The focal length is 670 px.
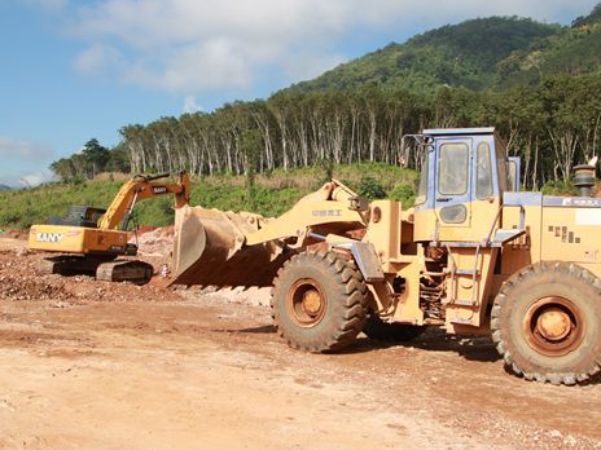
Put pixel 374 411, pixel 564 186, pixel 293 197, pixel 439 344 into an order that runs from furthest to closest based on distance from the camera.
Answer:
pixel 293 197, pixel 564 186, pixel 439 344, pixel 374 411

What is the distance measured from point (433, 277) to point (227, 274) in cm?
325

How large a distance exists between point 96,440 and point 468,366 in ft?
15.8

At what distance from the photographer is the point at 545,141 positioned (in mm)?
43369

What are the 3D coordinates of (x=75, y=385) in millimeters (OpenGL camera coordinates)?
(-2085, -1496, -6182)

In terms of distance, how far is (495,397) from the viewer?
6617mm

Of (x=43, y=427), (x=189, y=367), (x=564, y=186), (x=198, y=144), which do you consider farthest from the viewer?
(x=198, y=144)

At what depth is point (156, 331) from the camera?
33.1 feet

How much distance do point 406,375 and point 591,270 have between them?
2450 mm

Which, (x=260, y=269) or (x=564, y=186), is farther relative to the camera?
(x=564, y=186)

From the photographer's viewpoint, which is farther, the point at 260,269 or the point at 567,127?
the point at 567,127

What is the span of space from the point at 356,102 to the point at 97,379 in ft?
177

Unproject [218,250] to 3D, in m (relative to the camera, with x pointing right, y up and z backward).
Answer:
(-1.20, -0.37, -9.73)

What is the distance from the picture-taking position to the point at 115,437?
4836mm

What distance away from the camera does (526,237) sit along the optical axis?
7.97 meters

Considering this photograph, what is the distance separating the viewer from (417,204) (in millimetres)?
8757

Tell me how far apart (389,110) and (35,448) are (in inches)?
2186

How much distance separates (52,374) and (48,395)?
32.1 inches

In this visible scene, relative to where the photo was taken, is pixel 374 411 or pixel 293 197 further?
pixel 293 197

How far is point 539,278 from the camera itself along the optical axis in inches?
288

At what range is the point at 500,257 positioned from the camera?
8.26 meters

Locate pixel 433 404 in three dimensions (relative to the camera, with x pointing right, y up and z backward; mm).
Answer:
(1248, -1686, -6236)

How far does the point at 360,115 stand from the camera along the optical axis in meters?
60.0
